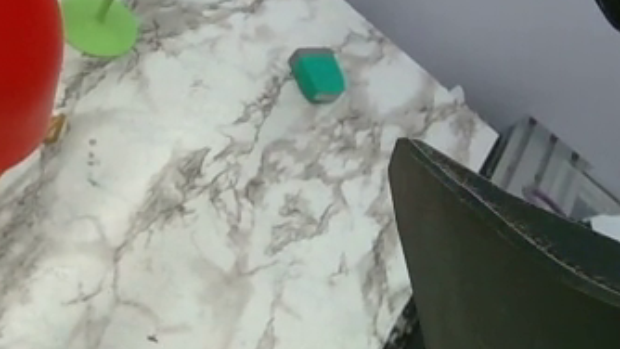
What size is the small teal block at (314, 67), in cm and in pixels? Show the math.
Actual size ≈ 5.8 cm
Opposite edges: (305, 48), (332, 101)
Apparent size = √((332 - 305)² + (101 - 48)²) = 59 px
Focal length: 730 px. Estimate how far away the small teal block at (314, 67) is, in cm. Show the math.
Depth = focal length × actual size / apparent size = 730 × 5.8 / 59 = 71.8 cm
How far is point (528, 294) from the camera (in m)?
0.088
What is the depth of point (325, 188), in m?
0.643
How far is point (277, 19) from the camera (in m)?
0.755
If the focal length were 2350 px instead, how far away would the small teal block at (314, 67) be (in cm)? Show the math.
Depth = focal length × actual size / apparent size = 2350 × 5.8 / 59 = 231.0 cm
